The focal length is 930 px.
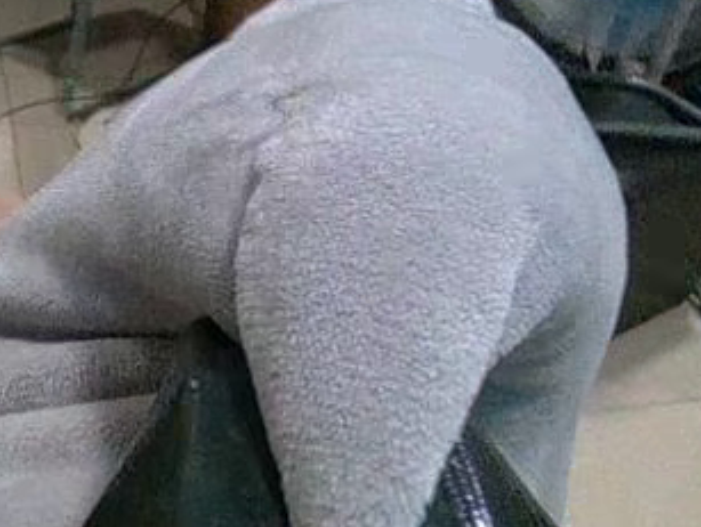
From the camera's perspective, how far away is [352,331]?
6.8cm

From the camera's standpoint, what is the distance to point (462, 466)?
0.066 metres

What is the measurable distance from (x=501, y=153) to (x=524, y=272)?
11mm

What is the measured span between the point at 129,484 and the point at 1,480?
0.130 ft

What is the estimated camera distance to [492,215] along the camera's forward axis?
77 mm

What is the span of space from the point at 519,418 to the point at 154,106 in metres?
0.061

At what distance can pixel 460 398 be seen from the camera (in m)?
0.068

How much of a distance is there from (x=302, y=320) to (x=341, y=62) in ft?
0.123

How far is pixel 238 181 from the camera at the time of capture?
0.085 m

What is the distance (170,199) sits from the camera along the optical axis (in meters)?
0.098

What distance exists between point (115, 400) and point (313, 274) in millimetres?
50

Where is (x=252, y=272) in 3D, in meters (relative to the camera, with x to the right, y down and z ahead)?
(-0.008, 0.001, 0.074)

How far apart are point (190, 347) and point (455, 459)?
2.6cm

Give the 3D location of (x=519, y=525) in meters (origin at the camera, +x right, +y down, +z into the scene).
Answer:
(0.011, 0.018, 0.064)

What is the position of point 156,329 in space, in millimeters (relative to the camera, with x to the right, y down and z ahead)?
(-23, 8, 110)

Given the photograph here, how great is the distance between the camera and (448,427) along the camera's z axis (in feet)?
0.218

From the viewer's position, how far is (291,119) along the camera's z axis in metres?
0.086

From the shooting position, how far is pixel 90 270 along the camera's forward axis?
0.115 m
